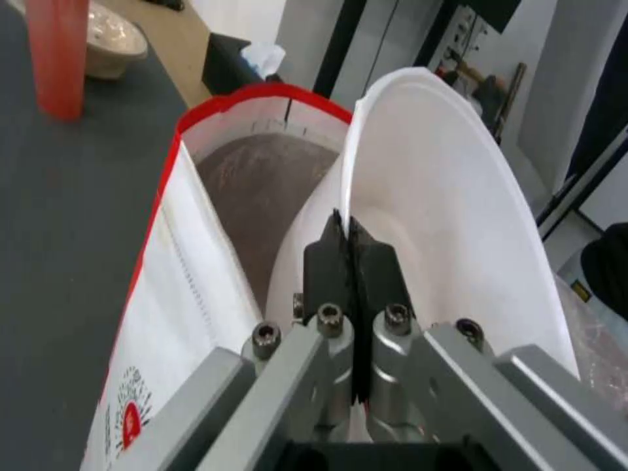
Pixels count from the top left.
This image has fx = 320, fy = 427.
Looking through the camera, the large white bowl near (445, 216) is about 24.6 cm away.
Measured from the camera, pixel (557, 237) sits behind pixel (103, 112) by 150.9 cm.
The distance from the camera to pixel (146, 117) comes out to 62.9 cm.
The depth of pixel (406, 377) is 8.6 cm.
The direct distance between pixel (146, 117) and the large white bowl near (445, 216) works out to 60.5 cm.
